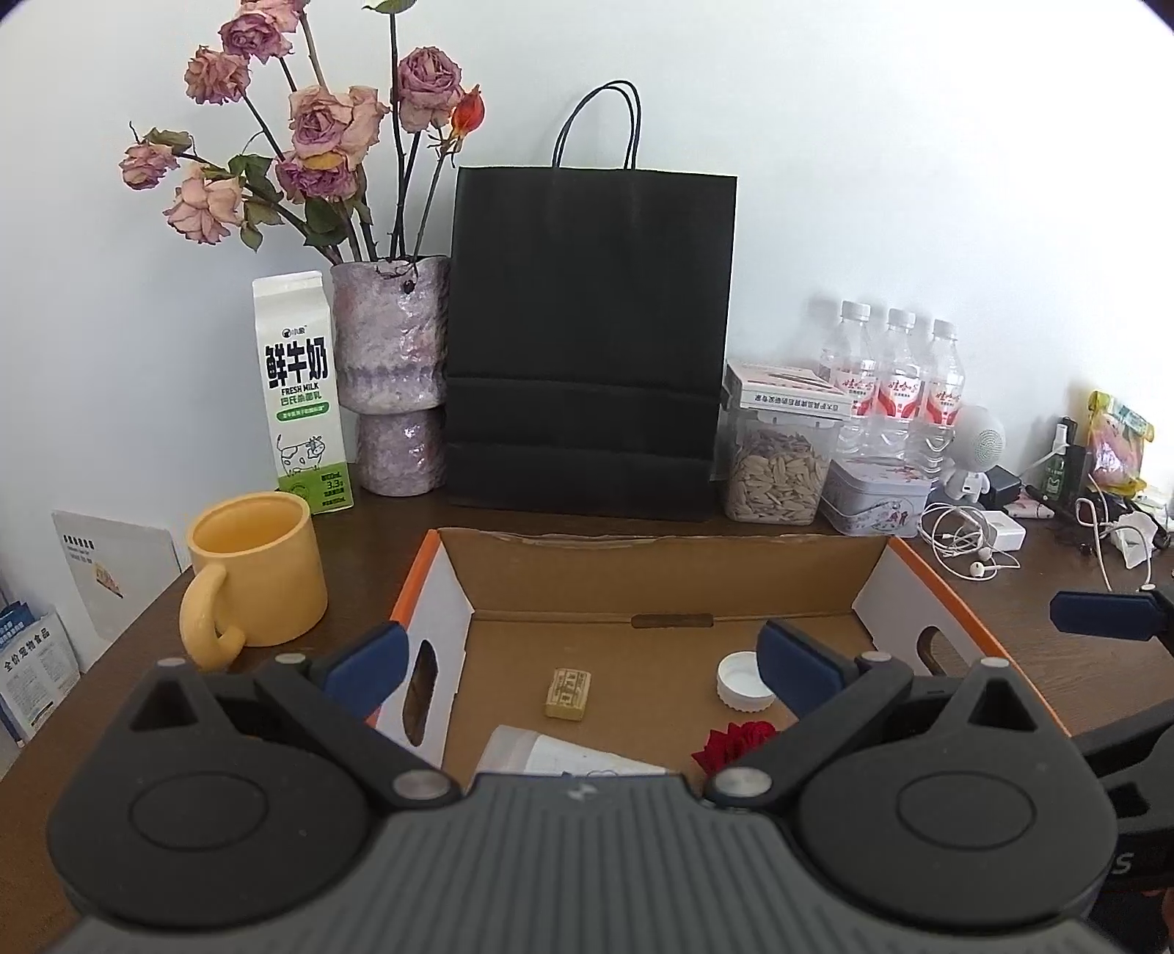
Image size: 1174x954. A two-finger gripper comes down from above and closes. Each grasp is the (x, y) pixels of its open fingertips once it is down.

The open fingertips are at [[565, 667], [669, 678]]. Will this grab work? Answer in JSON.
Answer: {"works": false, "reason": "misses"}

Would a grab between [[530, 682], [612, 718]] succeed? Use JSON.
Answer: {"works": true}

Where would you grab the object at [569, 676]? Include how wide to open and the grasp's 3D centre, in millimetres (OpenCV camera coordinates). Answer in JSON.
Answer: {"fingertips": [[533, 694], [605, 704]], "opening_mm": 43, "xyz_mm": [-9, 122, 303]}

